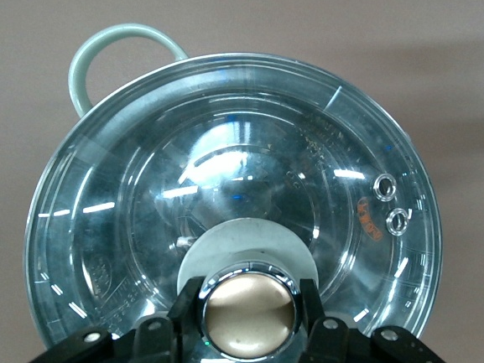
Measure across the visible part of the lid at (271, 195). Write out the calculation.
True size ≈ 22.4 cm
Edges: (33, 202), (432, 191)
Size in the image = √((432 - 33)² + (202 - 191)²) = 399 px
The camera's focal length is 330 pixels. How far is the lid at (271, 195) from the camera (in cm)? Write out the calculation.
Depth = focal length × true size / size in the image = 330 × 22.4 / 399 = 18.5 cm
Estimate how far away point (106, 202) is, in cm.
19.0
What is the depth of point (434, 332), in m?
0.358
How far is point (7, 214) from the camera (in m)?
0.303
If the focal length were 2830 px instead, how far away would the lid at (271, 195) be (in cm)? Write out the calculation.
Depth = focal length × true size / size in the image = 2830 × 22.4 / 399 = 158.9 cm
